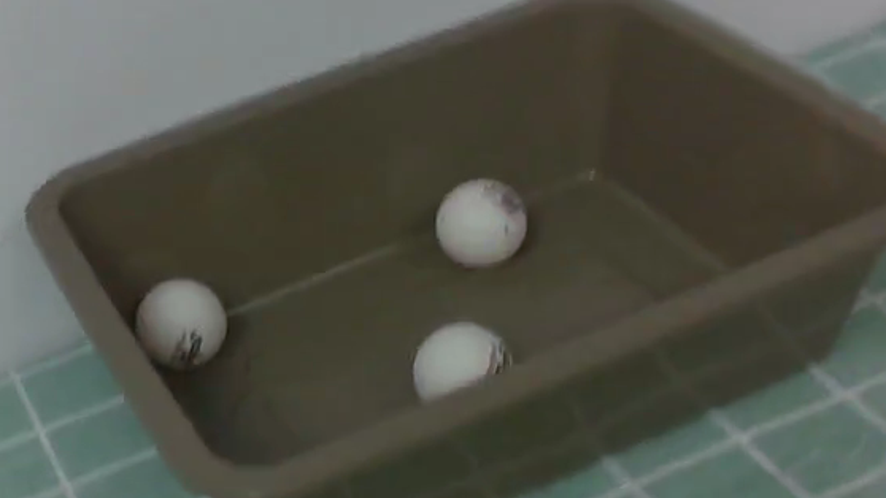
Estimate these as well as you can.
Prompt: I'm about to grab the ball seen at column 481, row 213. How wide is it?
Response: 4.0 centimetres

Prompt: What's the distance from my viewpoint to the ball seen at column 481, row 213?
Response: 64.0 centimetres

